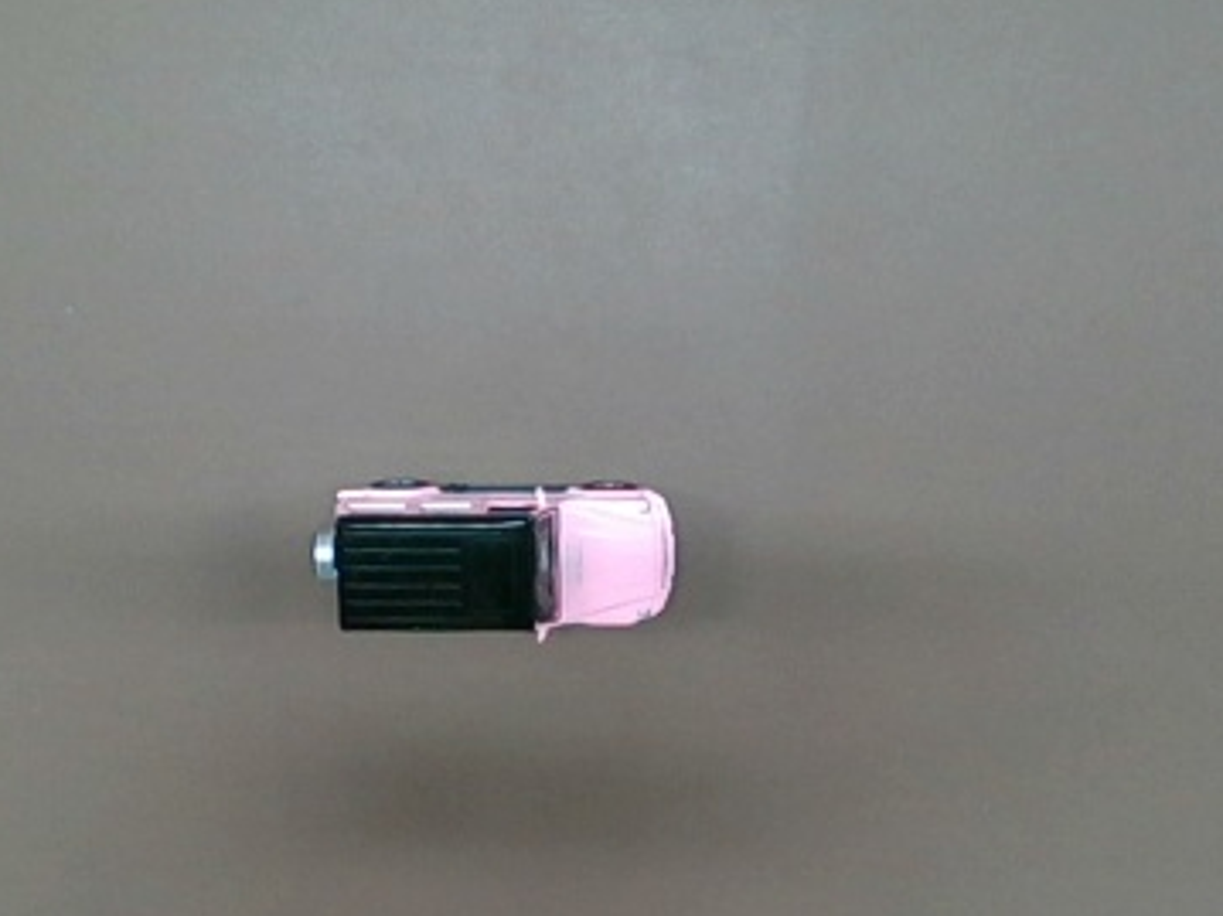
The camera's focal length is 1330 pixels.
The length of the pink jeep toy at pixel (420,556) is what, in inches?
Looks like 5.1 in.
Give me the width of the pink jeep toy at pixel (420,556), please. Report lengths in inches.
It's about 2.1 in across.
